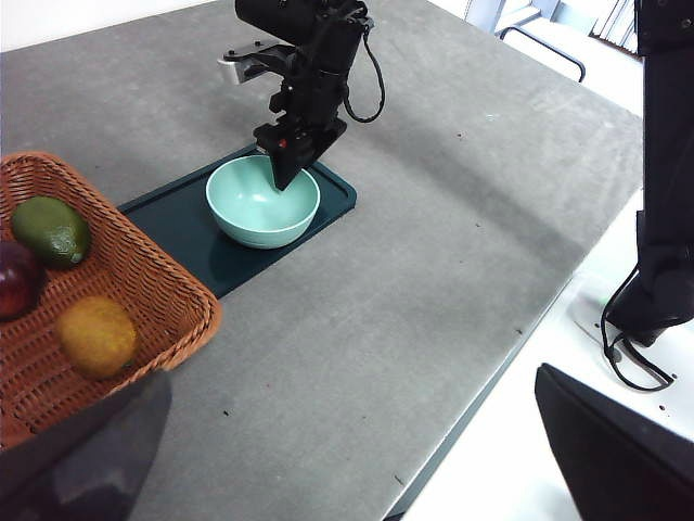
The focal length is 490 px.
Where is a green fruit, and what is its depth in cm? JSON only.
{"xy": [50, 230], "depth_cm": 44.5}
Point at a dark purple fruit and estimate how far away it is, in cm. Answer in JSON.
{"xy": [18, 278], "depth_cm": 41.2}
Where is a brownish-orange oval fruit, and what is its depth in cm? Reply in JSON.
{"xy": [95, 338], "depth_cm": 39.3}
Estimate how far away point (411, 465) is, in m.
0.429
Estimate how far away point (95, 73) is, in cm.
70.7
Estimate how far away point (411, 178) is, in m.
0.685
